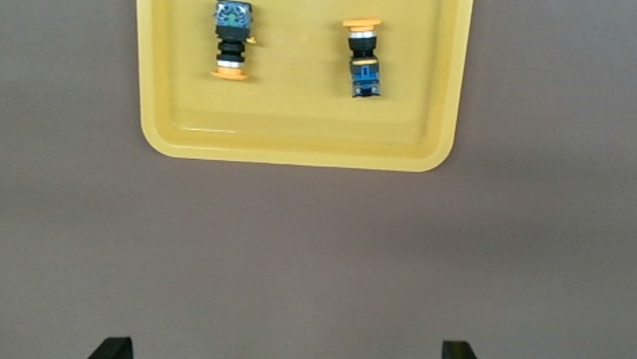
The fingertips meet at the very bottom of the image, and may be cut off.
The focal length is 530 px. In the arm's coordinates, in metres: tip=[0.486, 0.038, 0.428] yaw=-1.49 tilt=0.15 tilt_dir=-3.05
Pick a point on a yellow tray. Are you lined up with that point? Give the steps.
Yellow tray: at (298, 128)
Where the gripper would land: (313, 113)
Offset right in the image: about -0.016 m
Offset up in the image: about -0.017 m
Image right, in the arm's axes = (cos(yaw), sin(yaw)) = (cos(-1.49), sin(-1.49)) = (0.081, -0.997)
Image up, in the arm's axes = (-sin(yaw), cos(yaw)) = (0.997, 0.081)
Move = offset right * image right + offset up * image up = -0.016 * (0.081, -0.997) + (-0.017) * (0.997, 0.081) = (-0.018, 0.015) m
New position = tip + move = (0.486, 0.038) + (-0.018, 0.015) = (0.468, 0.053) m
Length of the move = sqrt((-0.018)^2 + 0.015^2) = 0.023 m
Lined up (within 0.02 m)? 0.023 >= 0.02, so no
